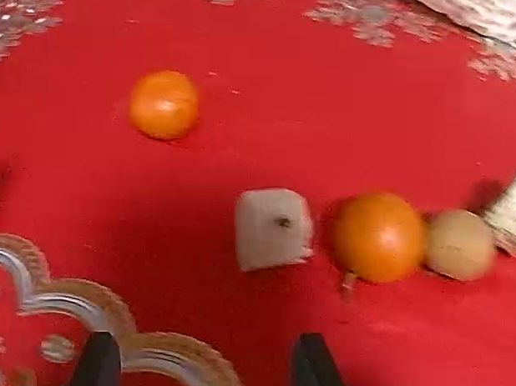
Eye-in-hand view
Input: To tow the orange at (162, 109) farther from the brown ball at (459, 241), which way should the robot drag it, left or right?
Output: Left
Input: Suppose the brown ball stays put and the orange at (162, 109) is blown away from it. Would the orange at (162, 109) drift to the right in the photo?
Output: No
